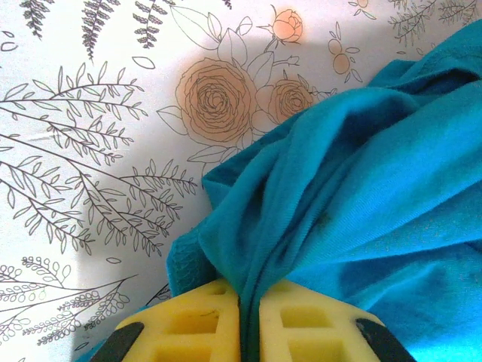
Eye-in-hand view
[request] fingertips—the t-shirt at <362, 189> distance? Round it.
[reply] approx 0.05 m
